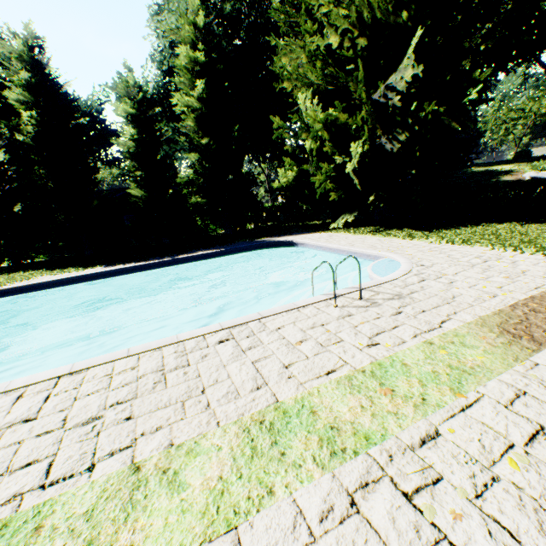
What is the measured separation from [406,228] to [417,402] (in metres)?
13.9

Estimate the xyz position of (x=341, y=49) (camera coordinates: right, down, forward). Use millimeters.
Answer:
(3777, -12271, 15016)

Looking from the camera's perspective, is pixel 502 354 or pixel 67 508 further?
pixel 502 354

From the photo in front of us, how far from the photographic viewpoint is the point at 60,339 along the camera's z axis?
1240 cm

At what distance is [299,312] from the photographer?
5.69 m

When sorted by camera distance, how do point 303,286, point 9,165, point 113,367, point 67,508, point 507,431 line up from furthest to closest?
point 9,165
point 303,286
point 113,367
point 507,431
point 67,508

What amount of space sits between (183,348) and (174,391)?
3.83 feet

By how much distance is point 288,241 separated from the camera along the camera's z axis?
1559 centimetres

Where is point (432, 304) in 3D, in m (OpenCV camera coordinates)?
(3.11, 0.62, 5.30)

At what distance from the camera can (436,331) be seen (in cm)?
435

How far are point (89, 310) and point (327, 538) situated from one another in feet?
47.6

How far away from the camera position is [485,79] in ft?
44.5

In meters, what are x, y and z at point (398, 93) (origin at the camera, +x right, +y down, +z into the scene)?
(6.40, -9.13, 13.88)

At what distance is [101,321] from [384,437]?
47.2ft

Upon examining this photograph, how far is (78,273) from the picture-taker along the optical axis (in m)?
13.4

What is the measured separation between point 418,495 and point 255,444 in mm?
1422

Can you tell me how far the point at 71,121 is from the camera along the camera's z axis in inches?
729

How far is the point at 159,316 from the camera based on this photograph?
13.1 meters

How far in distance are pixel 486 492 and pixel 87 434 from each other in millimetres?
3837

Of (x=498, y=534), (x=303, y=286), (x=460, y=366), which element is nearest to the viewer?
(x=498, y=534)

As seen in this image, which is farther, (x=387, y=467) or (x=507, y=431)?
(x=507, y=431)

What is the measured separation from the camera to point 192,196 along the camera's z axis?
21641mm

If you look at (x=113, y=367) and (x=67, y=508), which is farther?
(x=113, y=367)
